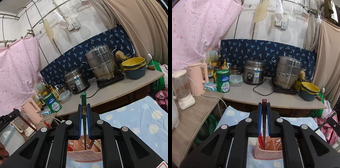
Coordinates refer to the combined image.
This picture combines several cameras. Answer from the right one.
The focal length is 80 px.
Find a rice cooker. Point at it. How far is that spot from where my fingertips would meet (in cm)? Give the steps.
Where the fingertips would meet: at (264, 104), depth ≈ 13.1 cm
Rice cooker: at (254, 73), depth ≈ 82.0 cm
Ahead = object depth − fingertip depth = 82.0 − 13.1 = 68.9 cm
Right of the fingertips ≈ -10.1 cm
Down from the fingertips ≈ -14.6 cm
Distance = √(ahead² + right² + down²) = √(68.9² + (-10.1)² + (-14.6)²) = 71.2 cm
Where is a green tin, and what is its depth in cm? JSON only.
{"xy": [223, 81], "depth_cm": 58.4}
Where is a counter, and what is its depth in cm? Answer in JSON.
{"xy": [277, 99], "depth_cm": 69.8}
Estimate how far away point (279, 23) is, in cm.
89.9
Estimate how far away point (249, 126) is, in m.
0.071
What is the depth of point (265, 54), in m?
1.014
